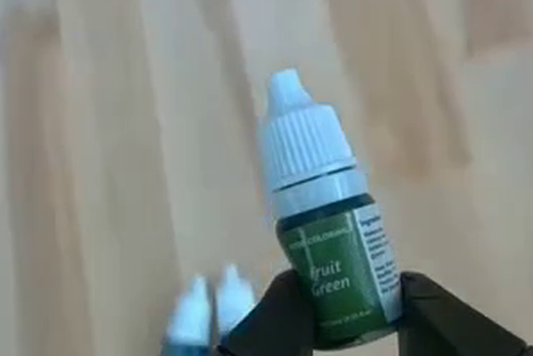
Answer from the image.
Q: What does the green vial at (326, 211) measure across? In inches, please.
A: 0.6
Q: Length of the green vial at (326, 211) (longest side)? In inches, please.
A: 1.9
